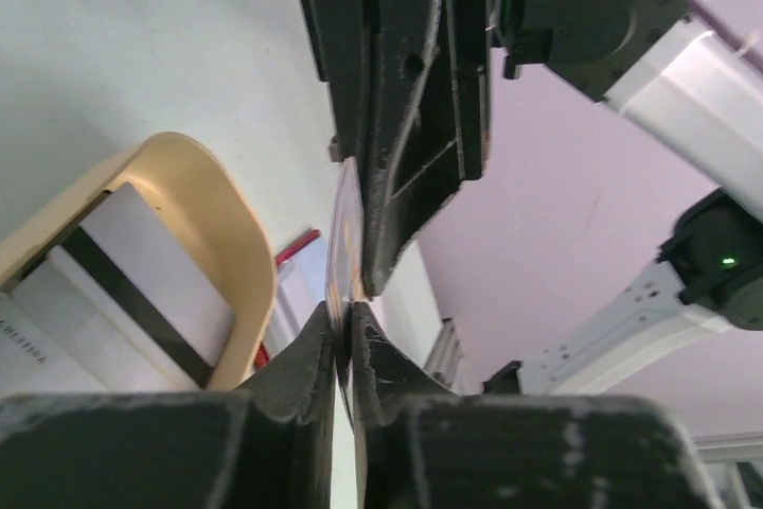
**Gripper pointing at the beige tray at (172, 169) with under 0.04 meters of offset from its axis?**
no

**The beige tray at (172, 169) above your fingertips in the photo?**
yes

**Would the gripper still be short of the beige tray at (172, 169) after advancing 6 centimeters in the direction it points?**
yes

